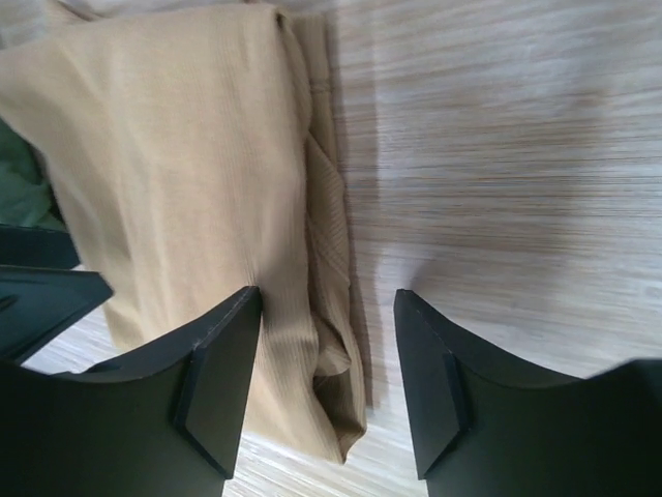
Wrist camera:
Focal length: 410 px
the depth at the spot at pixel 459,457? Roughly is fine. 8 centimetres
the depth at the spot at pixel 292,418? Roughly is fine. 17 centimetres
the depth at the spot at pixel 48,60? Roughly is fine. 17 centimetres
